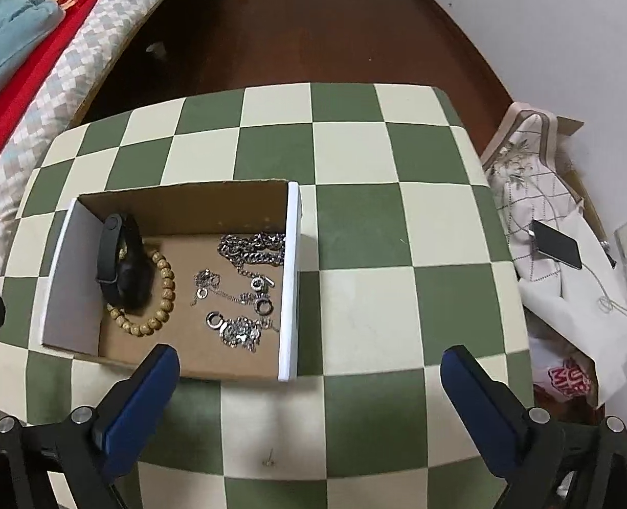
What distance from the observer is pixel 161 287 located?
0.767 feet

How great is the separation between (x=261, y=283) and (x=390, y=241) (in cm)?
10.6

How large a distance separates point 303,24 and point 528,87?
0.956 meters

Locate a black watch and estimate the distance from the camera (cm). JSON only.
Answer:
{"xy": [120, 268], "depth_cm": 19.8}

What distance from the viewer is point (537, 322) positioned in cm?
52.5

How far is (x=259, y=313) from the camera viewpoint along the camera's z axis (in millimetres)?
224

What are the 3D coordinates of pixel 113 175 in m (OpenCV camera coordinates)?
(-0.213, -0.085, 0.281)

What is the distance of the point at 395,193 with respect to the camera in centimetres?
26.5

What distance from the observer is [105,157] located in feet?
0.959

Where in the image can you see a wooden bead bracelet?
(167, 290)

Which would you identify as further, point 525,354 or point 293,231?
point 525,354

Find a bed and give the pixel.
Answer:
[5, 79]

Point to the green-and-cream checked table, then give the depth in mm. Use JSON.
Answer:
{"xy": [363, 227], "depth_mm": 253}

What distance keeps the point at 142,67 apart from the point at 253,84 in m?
0.590

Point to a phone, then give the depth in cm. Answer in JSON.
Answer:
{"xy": [557, 245], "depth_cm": 49.4}

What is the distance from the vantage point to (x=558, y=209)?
1.791 feet

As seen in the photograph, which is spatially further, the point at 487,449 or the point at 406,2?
the point at 406,2

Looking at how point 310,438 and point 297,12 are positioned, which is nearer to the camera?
point 310,438

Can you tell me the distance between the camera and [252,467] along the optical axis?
7.24 inches

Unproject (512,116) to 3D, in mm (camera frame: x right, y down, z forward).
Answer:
(405, -281, 505)

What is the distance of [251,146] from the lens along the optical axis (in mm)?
286

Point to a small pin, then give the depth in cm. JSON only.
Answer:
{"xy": [268, 462], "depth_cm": 18.5}

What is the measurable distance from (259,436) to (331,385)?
6.4 cm
